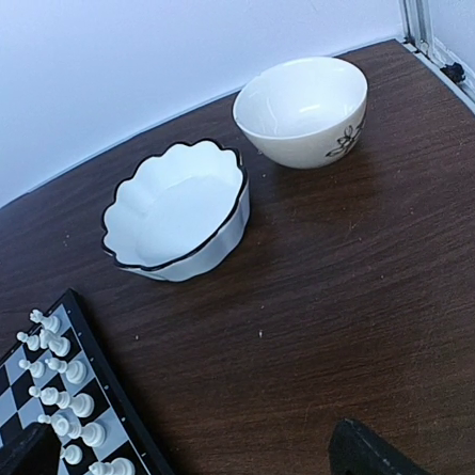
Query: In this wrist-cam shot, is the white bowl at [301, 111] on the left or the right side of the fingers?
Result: Should be right.
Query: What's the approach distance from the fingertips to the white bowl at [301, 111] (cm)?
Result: 27.9 centimetres.
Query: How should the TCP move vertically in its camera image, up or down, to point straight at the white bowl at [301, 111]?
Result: Head up to aim at the white bowl at [301, 111].
